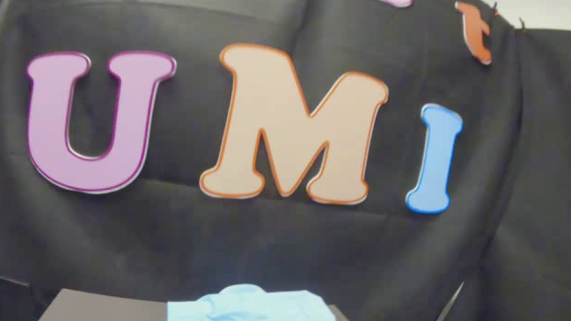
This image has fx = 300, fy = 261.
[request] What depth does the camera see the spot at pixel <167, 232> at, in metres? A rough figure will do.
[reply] around 0.51 metres
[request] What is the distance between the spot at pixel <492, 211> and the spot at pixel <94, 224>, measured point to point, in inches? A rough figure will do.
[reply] around 39 inches
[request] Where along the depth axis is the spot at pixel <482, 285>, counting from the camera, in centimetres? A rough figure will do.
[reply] around 68 centimetres
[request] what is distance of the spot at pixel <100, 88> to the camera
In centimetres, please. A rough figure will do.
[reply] around 46 centimetres
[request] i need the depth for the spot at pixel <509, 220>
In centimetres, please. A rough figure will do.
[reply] around 69 centimetres
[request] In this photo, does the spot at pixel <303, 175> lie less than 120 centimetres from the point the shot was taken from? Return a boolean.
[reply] true
